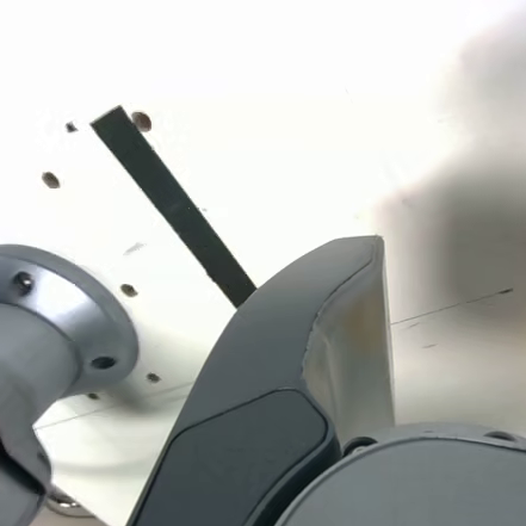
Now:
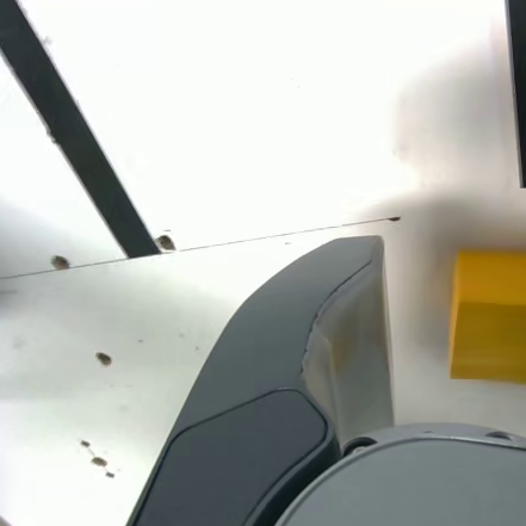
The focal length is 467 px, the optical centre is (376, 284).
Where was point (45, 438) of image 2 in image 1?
hidden
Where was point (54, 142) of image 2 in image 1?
[211, 280]
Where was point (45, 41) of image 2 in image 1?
[202, 210]
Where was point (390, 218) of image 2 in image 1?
[503, 291]
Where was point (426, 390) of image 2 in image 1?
out of view
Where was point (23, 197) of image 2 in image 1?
[189, 325]
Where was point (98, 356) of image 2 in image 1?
hidden
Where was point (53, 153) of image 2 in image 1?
[210, 288]
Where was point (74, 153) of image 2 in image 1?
[227, 285]
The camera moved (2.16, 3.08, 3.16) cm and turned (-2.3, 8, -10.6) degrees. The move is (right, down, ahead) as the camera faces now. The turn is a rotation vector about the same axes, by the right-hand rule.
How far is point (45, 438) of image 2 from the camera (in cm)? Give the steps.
Same point in image 1: hidden, so can't triangulate
Estimated depth ≈ 33.4 cm
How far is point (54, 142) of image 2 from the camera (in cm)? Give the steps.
Same point in image 1: (211, 280)
Lens distortion: too large to triangulate
Estimated depth ≈ 20.0 cm
